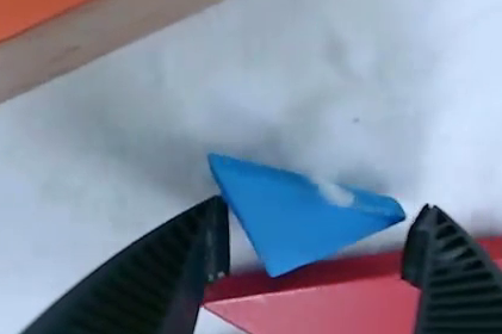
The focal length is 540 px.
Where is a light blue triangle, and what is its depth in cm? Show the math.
Pixel: (296, 210)
Edges: (287, 273), (309, 177)
Size in the image = √((309 − 287)² + (273 − 177)²) = 98 px
Actual size ≈ 2.3 cm
Distance = focal length × actual size ÷ size in the image = 540 × 2.3 ÷ 98 = 12.7 cm
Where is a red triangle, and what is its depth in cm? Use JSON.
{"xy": [385, 311], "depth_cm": 13.3}
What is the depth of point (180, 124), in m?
0.119
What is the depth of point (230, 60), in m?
0.114
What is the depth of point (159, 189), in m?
0.124
